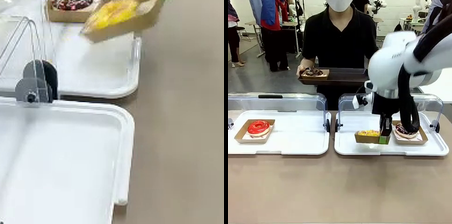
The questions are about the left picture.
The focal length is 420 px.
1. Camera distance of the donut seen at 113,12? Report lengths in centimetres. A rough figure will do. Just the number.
70
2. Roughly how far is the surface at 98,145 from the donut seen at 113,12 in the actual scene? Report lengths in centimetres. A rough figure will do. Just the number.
24
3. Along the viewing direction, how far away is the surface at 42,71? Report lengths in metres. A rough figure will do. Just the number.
0.61
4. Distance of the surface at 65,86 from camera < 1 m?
yes
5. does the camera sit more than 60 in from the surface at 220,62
no
